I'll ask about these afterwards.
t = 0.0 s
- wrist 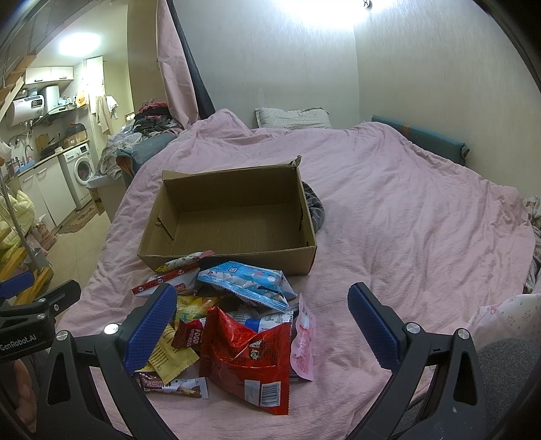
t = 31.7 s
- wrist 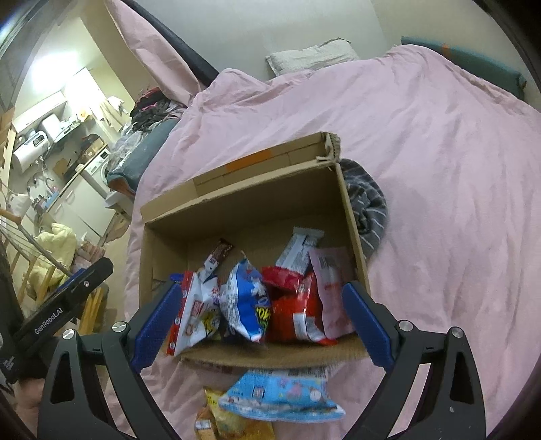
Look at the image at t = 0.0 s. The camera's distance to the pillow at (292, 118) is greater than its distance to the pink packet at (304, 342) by 131 cm.
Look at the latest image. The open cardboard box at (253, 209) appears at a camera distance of 27 cm.
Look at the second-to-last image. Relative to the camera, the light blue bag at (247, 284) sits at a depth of 25 cm.
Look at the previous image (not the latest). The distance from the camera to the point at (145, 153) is 63 cm.
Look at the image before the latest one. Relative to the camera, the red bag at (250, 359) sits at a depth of 17 cm.
